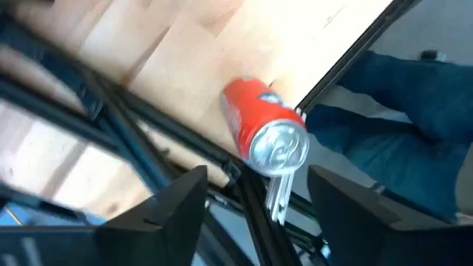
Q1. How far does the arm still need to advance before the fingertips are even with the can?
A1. 8.9 cm

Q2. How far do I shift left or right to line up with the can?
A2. right by 1.3 cm

